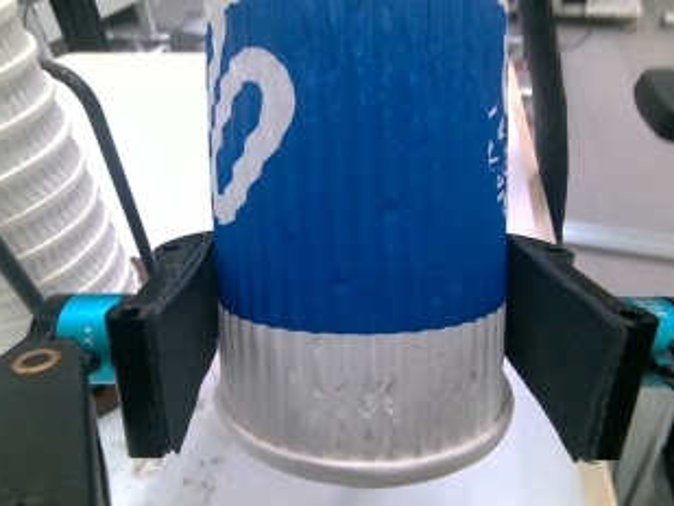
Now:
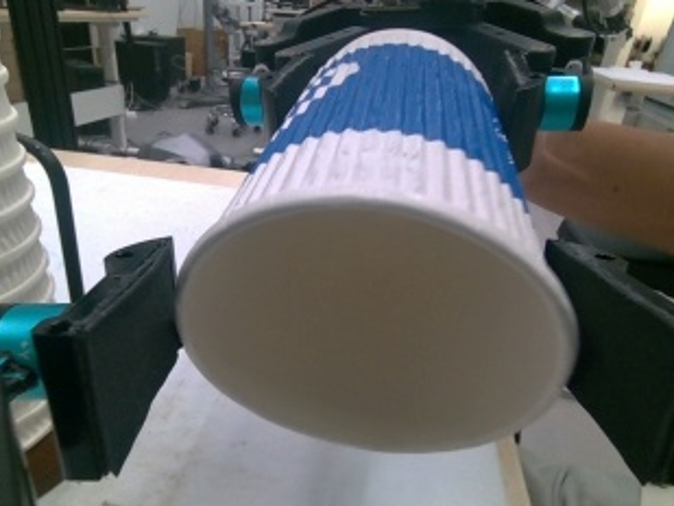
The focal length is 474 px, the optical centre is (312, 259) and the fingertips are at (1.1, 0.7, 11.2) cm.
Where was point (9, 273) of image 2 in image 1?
[66, 208]
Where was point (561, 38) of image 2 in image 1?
out of view
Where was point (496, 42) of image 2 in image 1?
out of view
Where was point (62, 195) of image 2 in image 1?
[98, 119]
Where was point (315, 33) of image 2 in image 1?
out of view
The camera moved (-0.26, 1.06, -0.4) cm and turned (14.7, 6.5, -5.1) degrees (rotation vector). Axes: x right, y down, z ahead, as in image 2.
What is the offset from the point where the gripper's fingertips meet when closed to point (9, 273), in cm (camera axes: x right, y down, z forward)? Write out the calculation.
In image 1: (66, 208)
Lens distortion: small
Corrected for the turn = (66, 208) rotated by (-14.7, -6.5, 5.1) degrees = (-6, 305)
Shift in y = 305 - 273 = 32 px
Pixels from centre = 305 - 259 = 46 px
Depth = (focal length × move down - pixels from centre × move ahead) / shift = (474 × 1.06 - 46 × (-0.4)) / 32 = (502.44 - (-18.4)) / 32 = 520.84 / 32 = 16.3 cm
Right of the camera = (x - centre x) × depth / focal length = (9 - 312) × 16.3 / 474 = -10.4 cm
Down from the camera = (y - centre y) × depth / focal length = (273 - 259) × 16.3 / 474 = 0.5 cm
From the fingertips = (right, down, depth) - fingertips = (-10.4, 0.5, 16.3) - (1.1, 0.7, 11.2) = (-11.5, -0.2, 5.1) cm
If I closed now, would that point be between the fingertips? no
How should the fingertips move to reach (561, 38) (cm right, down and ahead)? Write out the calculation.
In image 1: out of view, so can't triangulate
Depth ≈ 15.3 cm
Right of the camera = (x - centre x) × depth / focal length = (561 - 312) × 15.3 / 474 = 8.0 cm
Down from the camera = (y - centre y) × depth / focal length = (38 - 259) × 15.3 / 474 = -7.1 cm
From the fingertips = (right, down, depth) - fingertips = (8.0, -7.1, 15.3) - (1.1, 0.7, 11.2) = (6.9, -7.8, 4.1) cm
If I closed now, would that point be between the fingertips? no
